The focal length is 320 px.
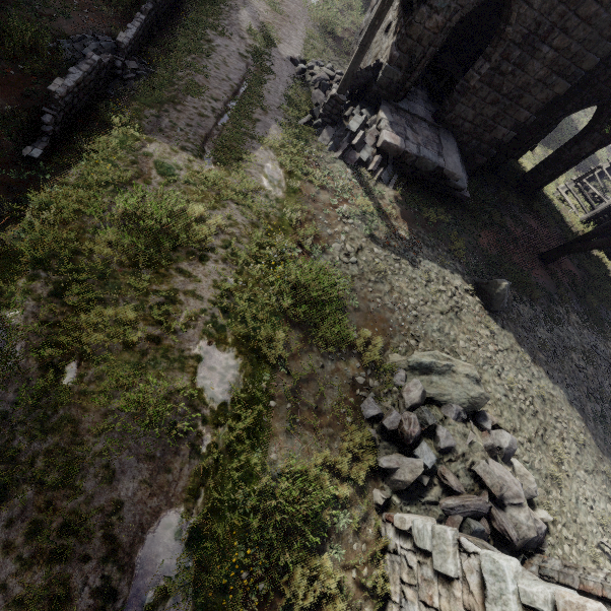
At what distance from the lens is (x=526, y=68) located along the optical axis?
10663 millimetres

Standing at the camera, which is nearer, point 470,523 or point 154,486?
point 154,486

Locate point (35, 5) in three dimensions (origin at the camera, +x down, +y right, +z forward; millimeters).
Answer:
(-7812, -7041, 8371)

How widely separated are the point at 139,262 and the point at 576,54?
1440 centimetres

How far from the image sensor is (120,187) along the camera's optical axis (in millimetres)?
6698

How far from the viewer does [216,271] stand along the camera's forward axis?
6.72 metres

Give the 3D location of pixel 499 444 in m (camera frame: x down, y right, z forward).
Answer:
(3.03, 4.26, 7.15)

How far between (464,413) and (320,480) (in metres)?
3.70

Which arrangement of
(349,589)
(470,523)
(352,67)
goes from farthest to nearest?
(352,67) > (470,523) > (349,589)

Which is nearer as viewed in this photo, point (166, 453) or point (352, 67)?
point (166, 453)

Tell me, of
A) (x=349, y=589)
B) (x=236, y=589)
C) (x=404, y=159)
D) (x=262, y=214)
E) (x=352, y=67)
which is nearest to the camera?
(x=236, y=589)

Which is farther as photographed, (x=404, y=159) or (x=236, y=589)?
(x=404, y=159)

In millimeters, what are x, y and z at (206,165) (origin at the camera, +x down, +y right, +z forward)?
(-3484, -2467, 8056)

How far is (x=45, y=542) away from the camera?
3932 millimetres

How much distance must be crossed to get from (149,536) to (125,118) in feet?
27.4

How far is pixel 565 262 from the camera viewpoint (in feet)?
49.2

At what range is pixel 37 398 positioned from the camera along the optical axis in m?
4.49

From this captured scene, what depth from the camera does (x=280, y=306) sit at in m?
7.03

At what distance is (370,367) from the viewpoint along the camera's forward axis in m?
7.29

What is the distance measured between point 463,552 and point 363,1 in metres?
27.0

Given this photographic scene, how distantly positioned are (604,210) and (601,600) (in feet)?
61.3

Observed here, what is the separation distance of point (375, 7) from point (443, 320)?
532 inches

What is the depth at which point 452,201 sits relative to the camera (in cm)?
1280
